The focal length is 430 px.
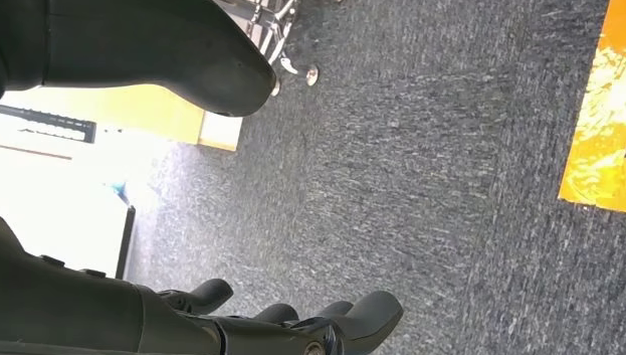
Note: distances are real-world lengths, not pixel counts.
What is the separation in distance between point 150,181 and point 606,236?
2.60 m

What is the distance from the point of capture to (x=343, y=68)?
108.7 centimetres

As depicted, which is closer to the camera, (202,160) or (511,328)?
(511,328)

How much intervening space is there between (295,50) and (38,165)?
93.94 inches

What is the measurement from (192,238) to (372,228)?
116.0 centimetres

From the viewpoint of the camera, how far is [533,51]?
682mm

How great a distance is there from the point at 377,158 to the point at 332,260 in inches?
10.24

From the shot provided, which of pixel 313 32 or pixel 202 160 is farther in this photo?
pixel 202 160

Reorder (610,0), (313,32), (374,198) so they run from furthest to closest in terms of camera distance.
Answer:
(313,32)
(374,198)
(610,0)

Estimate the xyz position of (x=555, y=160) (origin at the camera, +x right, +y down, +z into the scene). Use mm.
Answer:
(330, -22, 625)

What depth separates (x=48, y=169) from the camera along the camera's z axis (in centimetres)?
282.5

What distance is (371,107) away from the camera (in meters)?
0.97

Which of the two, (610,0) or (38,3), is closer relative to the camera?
(38,3)

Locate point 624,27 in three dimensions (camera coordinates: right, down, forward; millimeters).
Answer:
(386, -185, 587)

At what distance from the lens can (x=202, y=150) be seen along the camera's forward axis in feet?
6.23

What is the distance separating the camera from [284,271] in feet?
3.82

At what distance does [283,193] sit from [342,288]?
14.73 inches

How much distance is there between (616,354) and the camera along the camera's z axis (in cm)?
52.2

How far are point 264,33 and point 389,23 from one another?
0.52 metres

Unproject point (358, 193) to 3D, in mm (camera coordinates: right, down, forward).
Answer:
(96, 37, 963)

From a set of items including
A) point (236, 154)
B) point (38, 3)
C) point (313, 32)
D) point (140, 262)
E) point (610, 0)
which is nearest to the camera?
point (38, 3)

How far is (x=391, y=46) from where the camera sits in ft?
3.11

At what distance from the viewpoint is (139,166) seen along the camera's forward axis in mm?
3103
